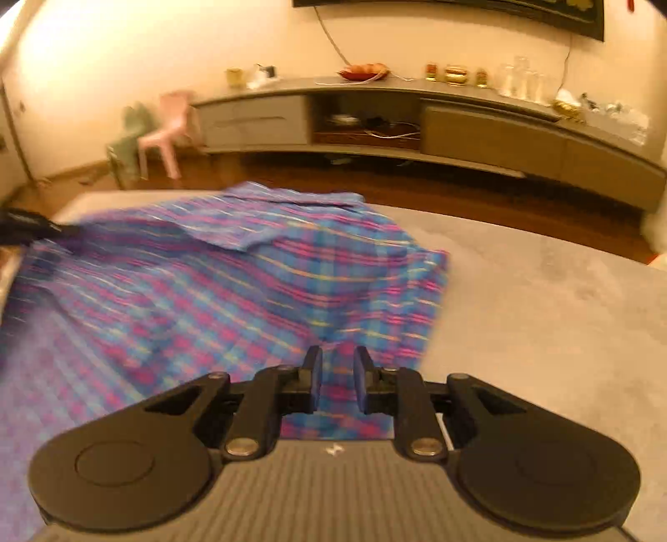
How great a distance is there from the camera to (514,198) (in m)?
1.18

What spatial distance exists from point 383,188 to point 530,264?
113.0cm

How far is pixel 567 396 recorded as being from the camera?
0.15m

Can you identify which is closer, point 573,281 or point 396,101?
point 573,281

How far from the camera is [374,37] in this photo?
1.12m

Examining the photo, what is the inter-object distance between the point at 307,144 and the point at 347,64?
0.50 meters

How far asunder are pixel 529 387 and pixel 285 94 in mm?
1362

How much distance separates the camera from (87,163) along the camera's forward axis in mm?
2280

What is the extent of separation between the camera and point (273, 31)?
1.20 meters

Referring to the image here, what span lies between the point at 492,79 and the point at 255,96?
109.2 centimetres

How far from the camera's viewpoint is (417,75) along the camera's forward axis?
47.05 inches

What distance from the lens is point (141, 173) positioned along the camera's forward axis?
1810 mm

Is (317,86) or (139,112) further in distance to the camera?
(139,112)

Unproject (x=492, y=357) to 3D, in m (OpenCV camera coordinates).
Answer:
(0.099, 0.047, 0.174)

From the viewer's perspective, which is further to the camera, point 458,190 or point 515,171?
point 458,190

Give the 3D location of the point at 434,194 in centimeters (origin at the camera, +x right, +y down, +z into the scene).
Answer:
(42.1, -37.5, 122.6)

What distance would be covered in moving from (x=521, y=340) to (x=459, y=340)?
47mm

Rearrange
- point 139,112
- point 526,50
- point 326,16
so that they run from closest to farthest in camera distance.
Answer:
point 526,50
point 326,16
point 139,112

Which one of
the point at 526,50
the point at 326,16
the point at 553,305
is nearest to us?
the point at 553,305

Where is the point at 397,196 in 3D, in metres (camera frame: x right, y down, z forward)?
(0.258, -0.355, 1.232)

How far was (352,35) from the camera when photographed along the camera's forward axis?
1.14 metres

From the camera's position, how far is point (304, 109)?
117.7 cm

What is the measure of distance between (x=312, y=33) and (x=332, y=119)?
51.1 centimetres
